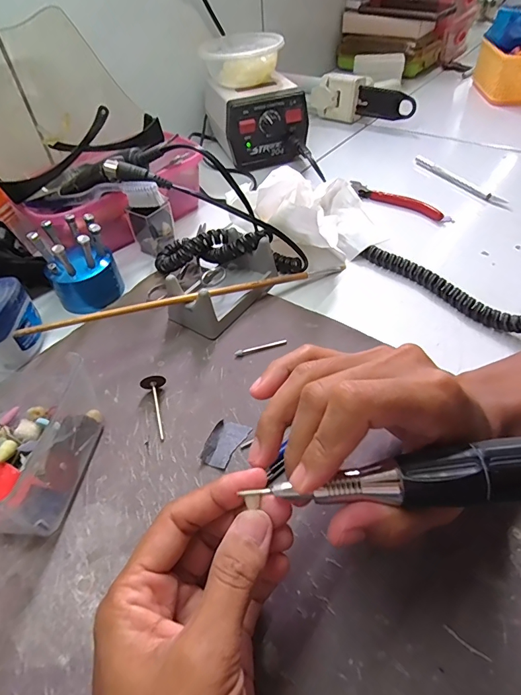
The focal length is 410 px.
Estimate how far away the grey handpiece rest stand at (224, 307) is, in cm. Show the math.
Opposite edges: (168, 316), (276, 274)
Physical span ~ 10.2 cm
Span in pixels = sqrt((276 - 168)**2 + (316 - 274)**2) = 116 px
Distance from the camera = focal length * physical span / span in pixels = 410 * 10.2 / 116 = 36.1 cm
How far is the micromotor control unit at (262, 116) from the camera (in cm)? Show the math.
Opposite edges: (207, 119), (308, 119)
Physical span ~ 13.4 cm
Span in pixels = 308 - 207 = 101 px
Distance from the camera = focal length * physical span / span in pixels = 410 * 13.4 / 101 = 54.4 cm
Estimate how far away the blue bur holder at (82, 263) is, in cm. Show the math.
Opposite edges: (48, 220), (94, 312)
Physical span ~ 9.2 cm
Span in pixels = sqrt((94 - 48)**2 + (312 - 220)**2) = 103 px
Distance from the camera = focal length * physical span / span in pixels = 410 * 9.2 / 103 = 36.6 cm
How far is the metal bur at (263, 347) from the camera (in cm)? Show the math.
Opposite edges: (234, 355), (287, 342)
Physical span ~ 4.3 cm
Span in pixels = sqrt((287 - 234)**2 + (355 - 342)**2) = 55 px
Distance from the camera = focal length * physical span / span in pixels = 410 * 4.3 / 55 = 32.1 cm
